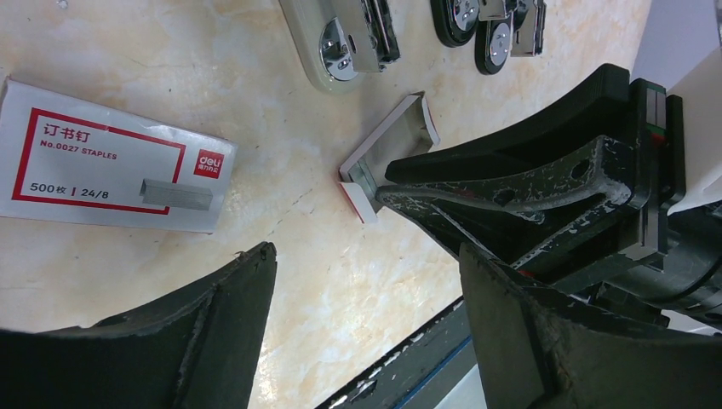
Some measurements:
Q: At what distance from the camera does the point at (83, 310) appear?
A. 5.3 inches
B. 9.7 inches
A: A
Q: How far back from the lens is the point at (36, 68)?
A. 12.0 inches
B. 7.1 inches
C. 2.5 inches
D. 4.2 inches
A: D
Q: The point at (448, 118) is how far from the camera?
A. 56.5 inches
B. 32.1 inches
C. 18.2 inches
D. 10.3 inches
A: D
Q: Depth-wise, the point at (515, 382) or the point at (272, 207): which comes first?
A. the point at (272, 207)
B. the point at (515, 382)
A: B
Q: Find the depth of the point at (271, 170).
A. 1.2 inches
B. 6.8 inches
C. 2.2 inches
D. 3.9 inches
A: B
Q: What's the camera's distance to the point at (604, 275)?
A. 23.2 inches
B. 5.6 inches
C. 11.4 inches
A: B
